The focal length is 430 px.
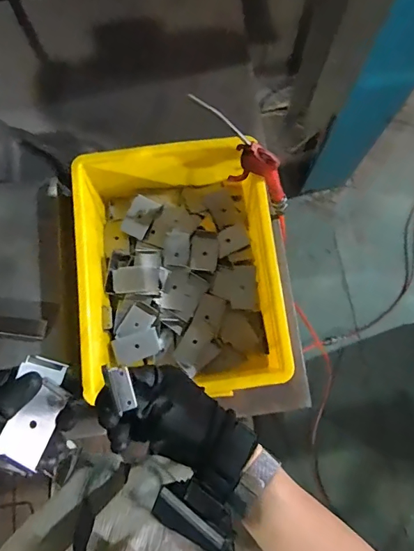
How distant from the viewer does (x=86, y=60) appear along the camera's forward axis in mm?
811

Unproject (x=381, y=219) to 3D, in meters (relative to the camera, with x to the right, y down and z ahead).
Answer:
(0.581, -0.187, 1.427)

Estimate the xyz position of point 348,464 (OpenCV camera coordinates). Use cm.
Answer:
(42.1, 56.4, 128.4)

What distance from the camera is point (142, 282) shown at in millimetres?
631

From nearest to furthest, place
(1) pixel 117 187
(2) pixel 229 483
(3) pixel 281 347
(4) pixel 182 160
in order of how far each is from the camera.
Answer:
(2) pixel 229 483
(3) pixel 281 347
(4) pixel 182 160
(1) pixel 117 187

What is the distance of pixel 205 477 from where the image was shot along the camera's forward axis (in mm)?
375

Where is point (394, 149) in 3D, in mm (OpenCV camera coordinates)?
(614, -415, 1406)

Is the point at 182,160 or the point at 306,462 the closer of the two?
the point at 182,160

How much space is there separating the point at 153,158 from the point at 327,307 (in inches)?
38.46

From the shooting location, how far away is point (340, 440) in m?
1.31

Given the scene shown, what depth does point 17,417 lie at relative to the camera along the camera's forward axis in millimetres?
331

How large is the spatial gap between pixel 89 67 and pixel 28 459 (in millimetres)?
734

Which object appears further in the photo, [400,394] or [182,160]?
[400,394]

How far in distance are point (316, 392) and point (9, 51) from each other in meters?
1.08

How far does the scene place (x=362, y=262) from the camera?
141.8cm

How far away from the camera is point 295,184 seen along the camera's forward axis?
152.9 centimetres

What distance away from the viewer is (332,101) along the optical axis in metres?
1.31

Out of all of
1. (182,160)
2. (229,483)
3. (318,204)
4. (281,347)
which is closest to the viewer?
(229,483)

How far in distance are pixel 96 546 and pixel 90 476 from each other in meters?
0.40

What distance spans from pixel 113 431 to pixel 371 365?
114.0 cm

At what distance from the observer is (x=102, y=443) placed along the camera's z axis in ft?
3.98

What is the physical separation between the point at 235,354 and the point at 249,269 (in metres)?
0.13

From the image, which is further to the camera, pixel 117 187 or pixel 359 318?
pixel 359 318
